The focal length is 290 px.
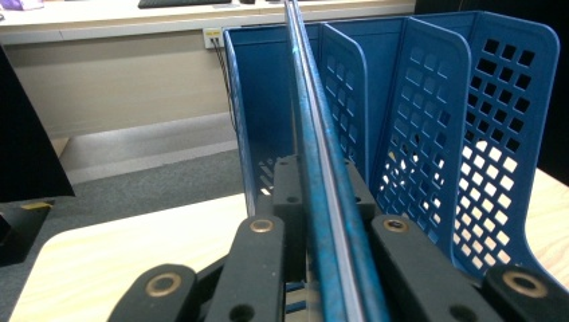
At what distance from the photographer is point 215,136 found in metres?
1.853

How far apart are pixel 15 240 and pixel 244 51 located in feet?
4.859

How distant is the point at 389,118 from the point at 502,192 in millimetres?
133

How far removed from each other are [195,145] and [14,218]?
2.918 feet

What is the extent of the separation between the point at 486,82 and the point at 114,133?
2054mm

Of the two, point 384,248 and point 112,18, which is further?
point 112,18

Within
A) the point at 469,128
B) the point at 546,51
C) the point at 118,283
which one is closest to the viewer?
the point at 546,51

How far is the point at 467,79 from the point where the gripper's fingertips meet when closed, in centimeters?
17.5

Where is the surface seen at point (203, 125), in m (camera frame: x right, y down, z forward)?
(-0.541, -0.235, 1.957)

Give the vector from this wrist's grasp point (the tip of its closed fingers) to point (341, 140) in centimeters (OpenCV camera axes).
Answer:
(3.8, -2.4, 13.3)

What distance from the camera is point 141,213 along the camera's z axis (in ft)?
4.367

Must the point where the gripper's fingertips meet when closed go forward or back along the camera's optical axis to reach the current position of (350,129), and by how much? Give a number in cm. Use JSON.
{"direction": "forward", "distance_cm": 11.4}

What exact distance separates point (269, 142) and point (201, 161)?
142.5cm

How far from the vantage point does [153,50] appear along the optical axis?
1.269 metres

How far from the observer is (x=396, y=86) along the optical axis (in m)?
0.292

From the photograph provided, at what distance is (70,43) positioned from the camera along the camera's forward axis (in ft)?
3.805

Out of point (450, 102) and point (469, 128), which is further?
point (469, 128)

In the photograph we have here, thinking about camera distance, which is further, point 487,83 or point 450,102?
point 487,83

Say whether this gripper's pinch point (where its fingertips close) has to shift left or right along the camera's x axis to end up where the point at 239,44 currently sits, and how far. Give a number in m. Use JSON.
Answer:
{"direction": "left", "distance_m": 0.046}

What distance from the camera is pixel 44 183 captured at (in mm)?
1064

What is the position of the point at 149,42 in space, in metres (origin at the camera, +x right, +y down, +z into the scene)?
(-0.578, -0.510, 1.246)

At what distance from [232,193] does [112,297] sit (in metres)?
1.104

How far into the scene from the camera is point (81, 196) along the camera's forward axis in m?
1.416

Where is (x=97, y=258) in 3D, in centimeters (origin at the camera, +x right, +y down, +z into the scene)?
(-24.4, 12.9, 37.8)

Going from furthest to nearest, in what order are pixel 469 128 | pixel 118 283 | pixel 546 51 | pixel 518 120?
pixel 118 283 → pixel 469 128 → pixel 518 120 → pixel 546 51

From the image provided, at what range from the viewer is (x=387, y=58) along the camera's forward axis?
28.2cm

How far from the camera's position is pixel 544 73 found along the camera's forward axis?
9.33 inches
